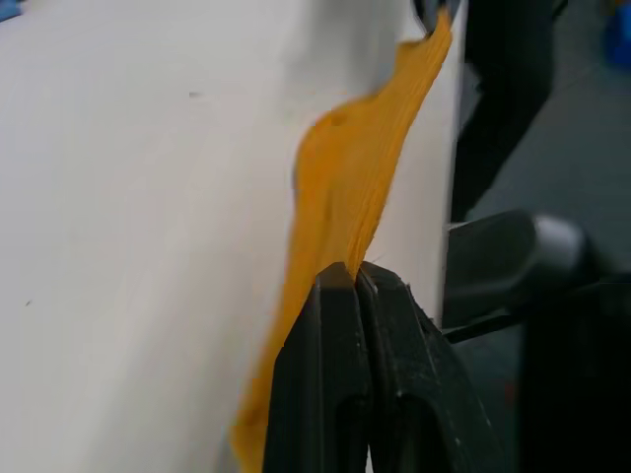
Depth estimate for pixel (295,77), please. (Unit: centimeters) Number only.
26.2

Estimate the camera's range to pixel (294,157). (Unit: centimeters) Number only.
22.3

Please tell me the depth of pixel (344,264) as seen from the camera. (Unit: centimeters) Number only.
8.8

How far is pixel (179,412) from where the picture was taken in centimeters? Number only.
14.0

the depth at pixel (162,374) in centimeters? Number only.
14.7

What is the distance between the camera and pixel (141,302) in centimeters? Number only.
16.4

